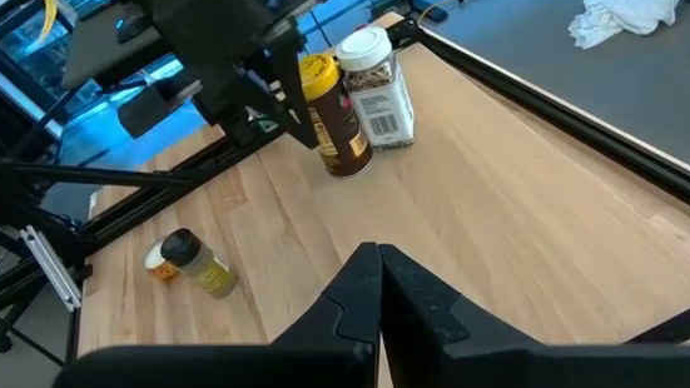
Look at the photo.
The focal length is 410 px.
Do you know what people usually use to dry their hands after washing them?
A towel

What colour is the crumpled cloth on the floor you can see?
White

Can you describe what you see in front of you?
I see a light wooden tabletop with a black frame along its edges, seen at a tilt. Several small containers stand on it, including two taller ones next to a black mechanical arm, and my own dark gripper fingers are at the bottom. Beyond the table are a grey floor with a crumpled white cloth and a blue-lit area.

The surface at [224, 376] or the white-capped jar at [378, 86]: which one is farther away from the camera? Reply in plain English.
Of the pair the surface at [224, 376] and the white-capped jar at [378, 86], the one farther out is the white-capped jar at [378, 86].

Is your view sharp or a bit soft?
A bit soft

